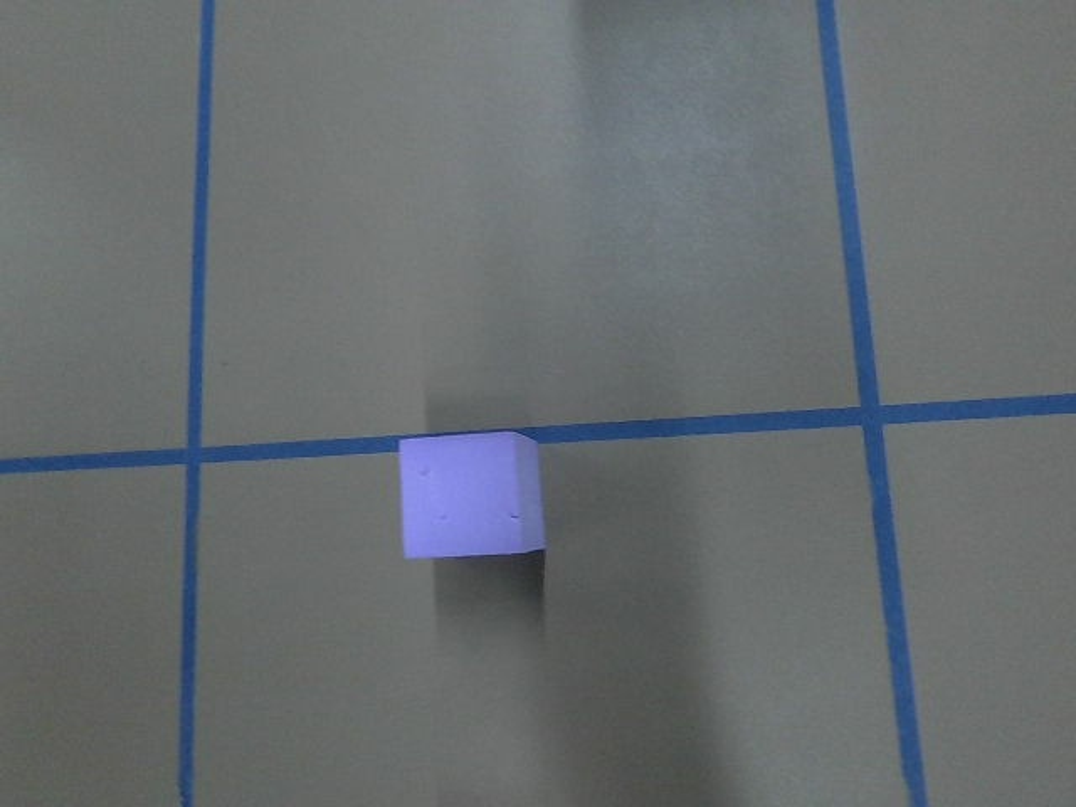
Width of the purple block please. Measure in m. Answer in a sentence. A gripper closing on the purple block needs an opening of about 0.075 metres.
